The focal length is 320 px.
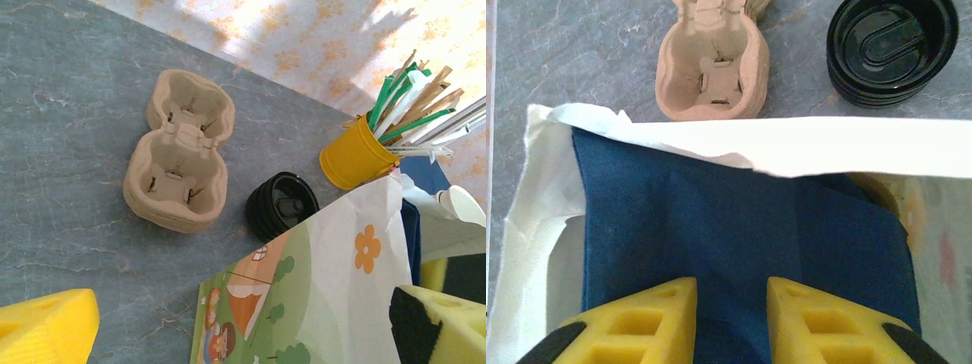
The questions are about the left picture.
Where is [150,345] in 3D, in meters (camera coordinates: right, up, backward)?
(-0.091, -0.159, -0.308)

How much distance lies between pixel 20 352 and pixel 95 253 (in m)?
0.28

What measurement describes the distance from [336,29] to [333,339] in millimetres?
580

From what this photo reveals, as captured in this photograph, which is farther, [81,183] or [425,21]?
[425,21]

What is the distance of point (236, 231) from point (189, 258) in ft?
0.26

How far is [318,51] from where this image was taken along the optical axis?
0.64m

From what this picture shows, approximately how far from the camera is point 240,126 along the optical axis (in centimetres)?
53.2

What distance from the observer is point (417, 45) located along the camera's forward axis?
641mm

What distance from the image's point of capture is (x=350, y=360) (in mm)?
162

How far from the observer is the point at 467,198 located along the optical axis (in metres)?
0.45

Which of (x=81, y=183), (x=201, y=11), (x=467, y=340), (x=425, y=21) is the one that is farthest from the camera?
(x=425, y=21)

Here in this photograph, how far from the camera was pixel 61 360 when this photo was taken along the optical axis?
77 millimetres

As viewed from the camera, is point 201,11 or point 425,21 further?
point 425,21

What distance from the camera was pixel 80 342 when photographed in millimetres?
85

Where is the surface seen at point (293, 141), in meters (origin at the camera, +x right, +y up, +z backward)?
(0.092, 0.073, -0.587)

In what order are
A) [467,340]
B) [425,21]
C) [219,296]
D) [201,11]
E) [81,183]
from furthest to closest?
[425,21] > [201,11] > [81,183] > [219,296] > [467,340]

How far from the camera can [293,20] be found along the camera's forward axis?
578mm

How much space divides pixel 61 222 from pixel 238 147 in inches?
10.69

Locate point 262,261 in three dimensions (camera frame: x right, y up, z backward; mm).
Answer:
(16, -65, -260)

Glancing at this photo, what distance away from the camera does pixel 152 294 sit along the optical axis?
332 millimetres

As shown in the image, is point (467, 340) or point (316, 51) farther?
point (316, 51)

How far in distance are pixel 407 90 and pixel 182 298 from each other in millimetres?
438

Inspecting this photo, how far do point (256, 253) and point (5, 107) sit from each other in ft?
1.05
